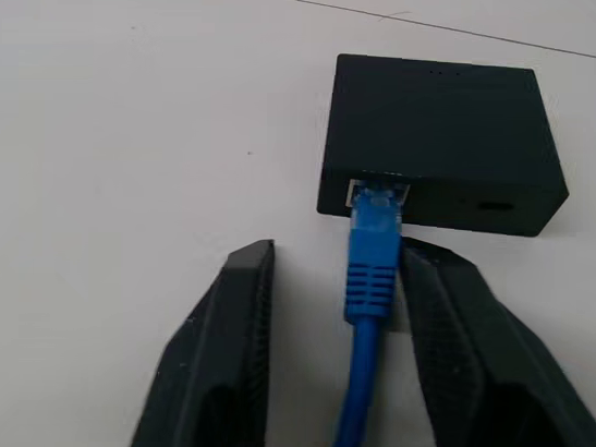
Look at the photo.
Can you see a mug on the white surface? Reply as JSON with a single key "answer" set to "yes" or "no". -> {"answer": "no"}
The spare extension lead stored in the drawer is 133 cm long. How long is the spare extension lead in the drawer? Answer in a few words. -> 133 cm
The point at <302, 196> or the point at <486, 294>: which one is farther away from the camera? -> the point at <302, 196>
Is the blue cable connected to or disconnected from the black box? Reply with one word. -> connected
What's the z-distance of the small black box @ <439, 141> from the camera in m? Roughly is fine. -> about 0.10 m
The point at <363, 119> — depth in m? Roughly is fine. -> about 0.11 m
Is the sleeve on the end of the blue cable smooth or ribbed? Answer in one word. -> ribbed
